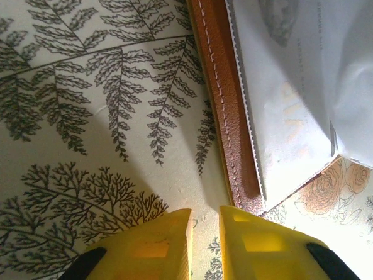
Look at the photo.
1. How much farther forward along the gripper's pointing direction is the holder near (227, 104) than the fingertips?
Something like 1.6 centimeters.
